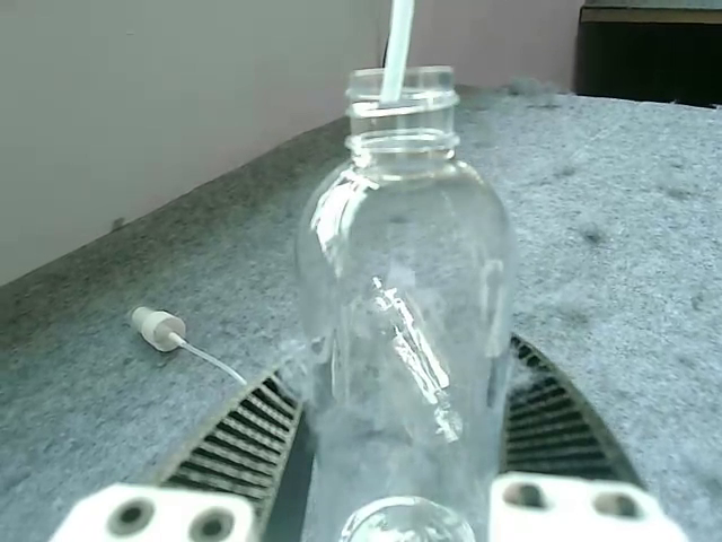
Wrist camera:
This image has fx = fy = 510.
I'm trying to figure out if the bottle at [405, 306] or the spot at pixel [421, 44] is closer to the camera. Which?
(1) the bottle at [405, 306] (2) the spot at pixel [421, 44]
1
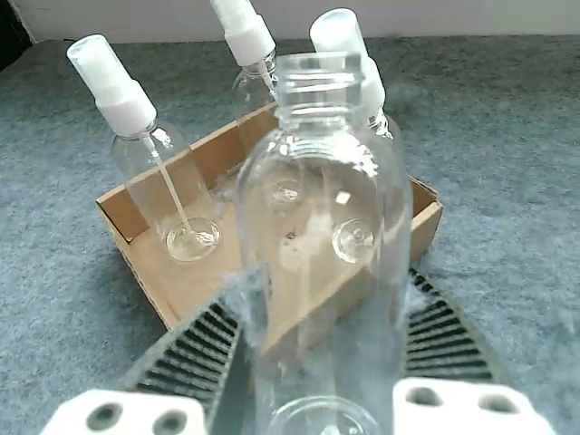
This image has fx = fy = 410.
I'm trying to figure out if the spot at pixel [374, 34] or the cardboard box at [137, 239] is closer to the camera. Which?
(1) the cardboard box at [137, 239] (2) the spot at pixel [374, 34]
1
